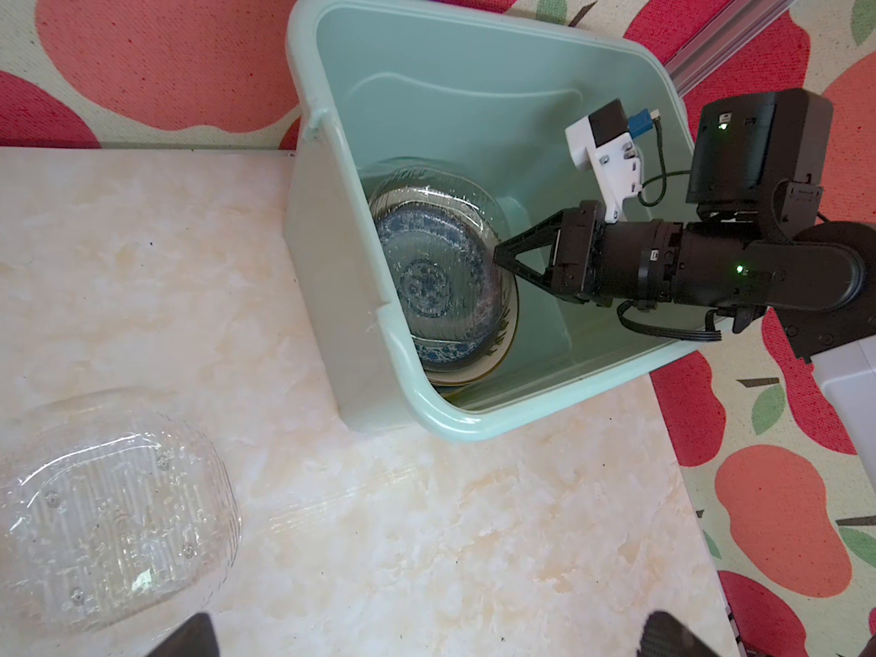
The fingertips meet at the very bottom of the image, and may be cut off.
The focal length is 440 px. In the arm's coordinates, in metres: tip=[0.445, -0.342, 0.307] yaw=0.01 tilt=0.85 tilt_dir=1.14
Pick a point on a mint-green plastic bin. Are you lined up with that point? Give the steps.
Mint-green plastic bin: pixel (460, 88)
Spot straight below the gripper: (264, 551)
Offset right in the picture ≈ 0.098 m
Offset up in the picture ≈ 0.328 m
Picture right, in the arm's axes = (cos(yaw), sin(yaw)) = (cos(0.01), sin(0.01)) = (1.000, 0.010)
Picture up, in the arm's axes = (-sin(yaw), cos(yaw)) = (-0.010, 1.000)
Move = offset right × picture right + offset up × picture up = 0.098 × (1.000, 0.010) + 0.328 × (-0.010, 1.000) = (0.095, 0.329) m
Target = tip + move = (0.445, -0.342) + (0.095, 0.329) = (0.540, -0.013) m
Length of the move = √(0.095² + 0.329²) = 0.342 m
Lined up (within 0.02 m)? 0.342 ≥ 0.02, so no
